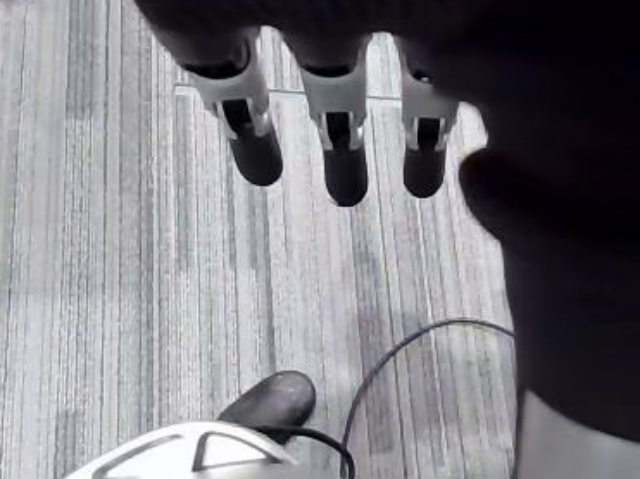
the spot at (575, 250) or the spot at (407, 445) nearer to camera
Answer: the spot at (575, 250)
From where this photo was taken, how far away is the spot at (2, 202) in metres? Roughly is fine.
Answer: approximately 0.65m
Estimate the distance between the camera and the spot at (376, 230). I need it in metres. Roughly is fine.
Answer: approximately 0.68m
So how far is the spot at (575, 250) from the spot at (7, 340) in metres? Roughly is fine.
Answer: approximately 0.66m
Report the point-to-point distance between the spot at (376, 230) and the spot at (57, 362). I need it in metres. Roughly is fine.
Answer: approximately 0.38m
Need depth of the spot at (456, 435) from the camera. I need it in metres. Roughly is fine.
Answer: approximately 0.61m
